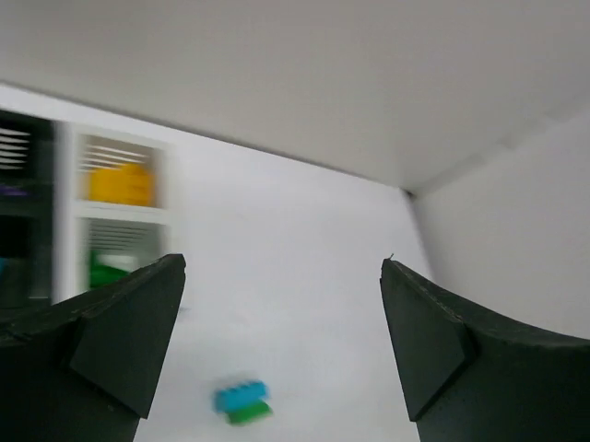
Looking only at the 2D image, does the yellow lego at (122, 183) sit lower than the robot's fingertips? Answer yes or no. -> no
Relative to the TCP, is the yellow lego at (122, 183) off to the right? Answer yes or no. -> no
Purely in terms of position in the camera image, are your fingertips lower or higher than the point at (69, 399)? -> higher
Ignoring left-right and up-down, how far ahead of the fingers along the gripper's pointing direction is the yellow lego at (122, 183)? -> 20.3 cm
